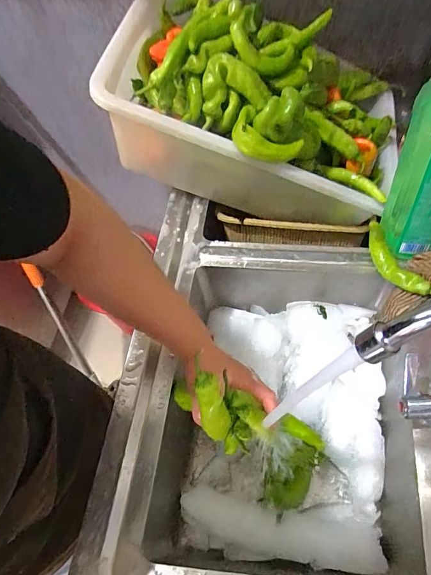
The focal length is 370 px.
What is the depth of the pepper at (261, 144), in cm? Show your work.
Edge pixels: (231, 135), (297, 155)
Physical size ≈ 9.7 cm
Size in pixels = √((297 - 231)² + (155 - 135)²) = 69 px
Distance from the camera = focal length · physical size / size in pixels = 370 · 9.7 / 69 = 52.0 cm
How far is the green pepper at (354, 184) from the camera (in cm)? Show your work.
Edge pixels: (322, 169), (386, 198)
Physical size ≈ 11.1 cm
Size in pixels = √((386 - 322)² + (198 - 169)²) = 70 px
Distance from the camera = focal length · physical size / size in pixels = 370 · 11.1 / 70 = 58.7 cm
